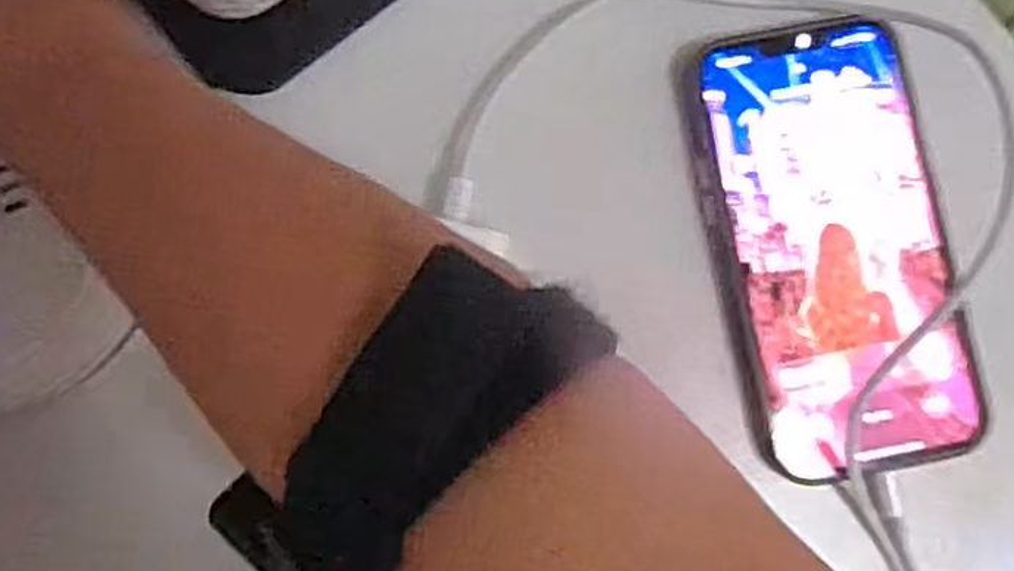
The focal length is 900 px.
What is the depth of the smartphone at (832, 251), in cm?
32.5
